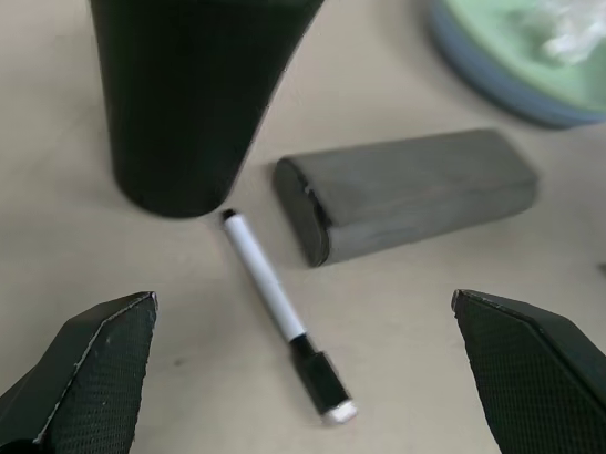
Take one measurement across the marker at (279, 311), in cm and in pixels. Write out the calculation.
Actual size ≈ 11.2 cm
Edges: (223, 213), (344, 422)
Size in the image = √((344 - 223)² + (422 - 213)²) = 241 px
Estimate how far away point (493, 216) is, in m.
0.265
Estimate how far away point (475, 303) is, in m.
0.093
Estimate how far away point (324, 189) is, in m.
0.214
